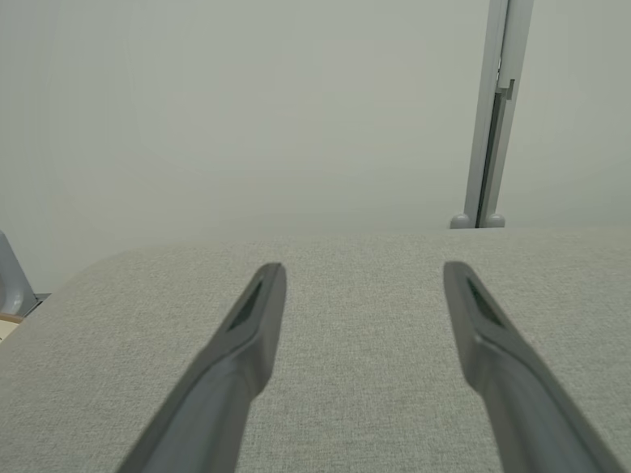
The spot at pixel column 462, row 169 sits 0.76m from the camera.
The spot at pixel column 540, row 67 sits 0.66m from the camera.
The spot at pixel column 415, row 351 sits 0.29m from the camera.
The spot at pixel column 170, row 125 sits 0.77m from the camera.
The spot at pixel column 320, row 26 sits 0.67m from the camera.
